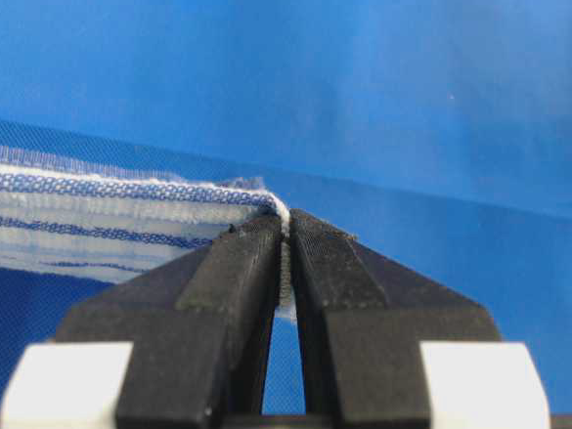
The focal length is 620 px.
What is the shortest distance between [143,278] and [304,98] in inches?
8.40

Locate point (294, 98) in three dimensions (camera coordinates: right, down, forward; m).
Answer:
(0.004, -0.057, 0.303)

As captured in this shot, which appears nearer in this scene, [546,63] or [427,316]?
[427,316]

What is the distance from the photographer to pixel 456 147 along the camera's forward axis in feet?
1.057

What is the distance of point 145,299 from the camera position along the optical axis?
0.309ft

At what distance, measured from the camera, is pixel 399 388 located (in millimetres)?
72

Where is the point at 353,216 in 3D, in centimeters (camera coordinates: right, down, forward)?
(3.1, 0.1, 28.7)

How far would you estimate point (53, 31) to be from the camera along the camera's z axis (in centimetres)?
27.6

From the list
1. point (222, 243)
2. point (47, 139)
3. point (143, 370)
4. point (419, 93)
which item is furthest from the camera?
point (419, 93)

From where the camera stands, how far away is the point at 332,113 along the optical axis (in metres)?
0.306

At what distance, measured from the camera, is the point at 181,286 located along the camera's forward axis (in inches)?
3.91

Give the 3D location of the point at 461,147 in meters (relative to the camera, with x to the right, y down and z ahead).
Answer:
(0.091, -0.035, 0.323)

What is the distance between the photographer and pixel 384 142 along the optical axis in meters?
0.309

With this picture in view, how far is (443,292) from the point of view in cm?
9.5

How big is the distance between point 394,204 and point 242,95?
8.9 centimetres

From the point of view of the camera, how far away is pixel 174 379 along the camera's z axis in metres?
0.072

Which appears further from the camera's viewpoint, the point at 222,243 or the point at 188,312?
the point at 222,243

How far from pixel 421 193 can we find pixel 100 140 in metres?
0.152

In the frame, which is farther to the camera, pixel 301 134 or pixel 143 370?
pixel 301 134

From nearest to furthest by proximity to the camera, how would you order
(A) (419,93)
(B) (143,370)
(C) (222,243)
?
1. (B) (143,370)
2. (C) (222,243)
3. (A) (419,93)

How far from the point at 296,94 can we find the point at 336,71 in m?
0.028

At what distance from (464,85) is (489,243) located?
92 mm

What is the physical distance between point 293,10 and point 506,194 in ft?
0.479
